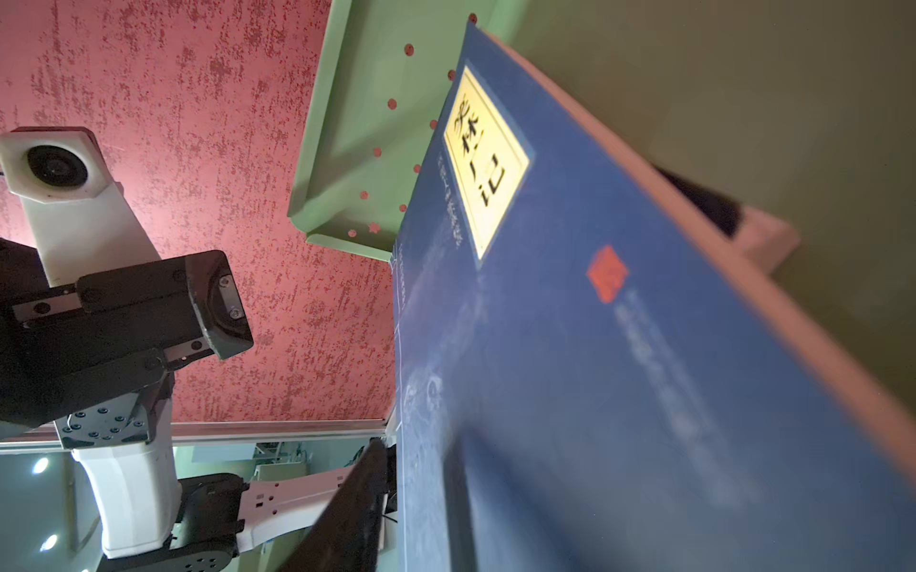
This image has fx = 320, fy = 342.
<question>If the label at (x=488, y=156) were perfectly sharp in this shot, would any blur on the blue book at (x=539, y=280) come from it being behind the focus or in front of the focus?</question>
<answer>In front of the focus.</answer>
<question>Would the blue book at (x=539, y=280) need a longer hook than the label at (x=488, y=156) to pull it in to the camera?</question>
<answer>No.</answer>
